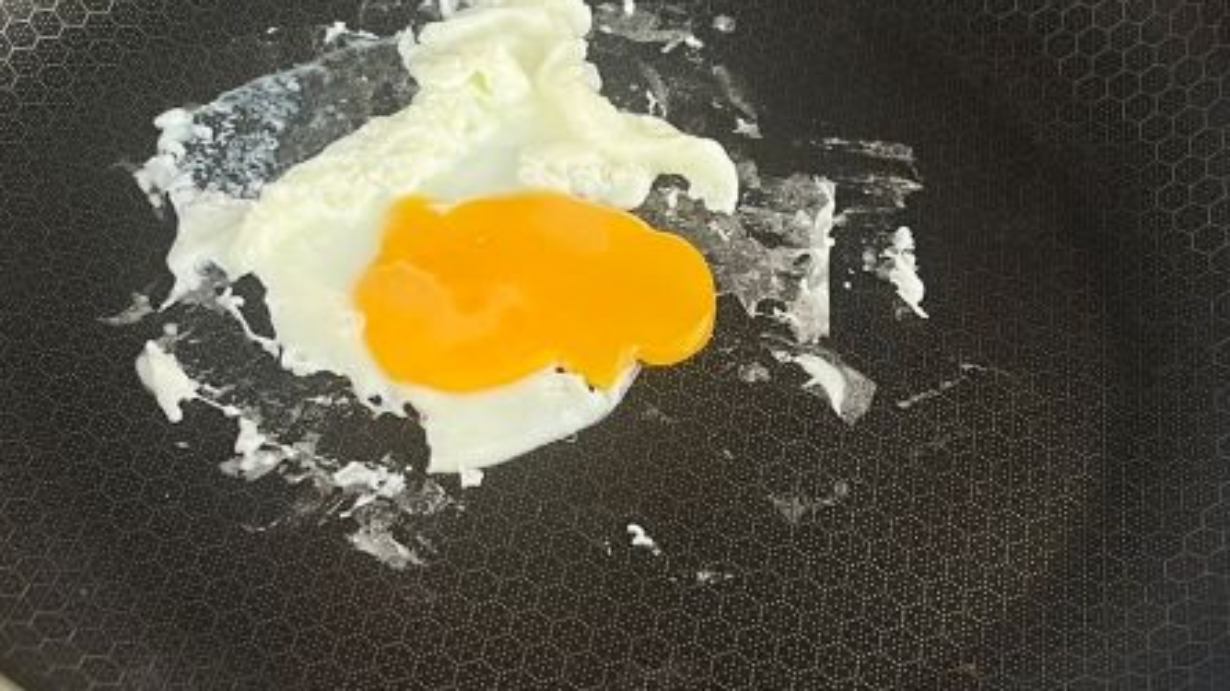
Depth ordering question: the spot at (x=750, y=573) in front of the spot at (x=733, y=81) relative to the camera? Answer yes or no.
yes
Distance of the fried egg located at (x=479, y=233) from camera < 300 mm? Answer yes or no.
no
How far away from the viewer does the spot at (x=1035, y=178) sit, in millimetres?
605 mm
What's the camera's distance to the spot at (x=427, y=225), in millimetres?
592 mm
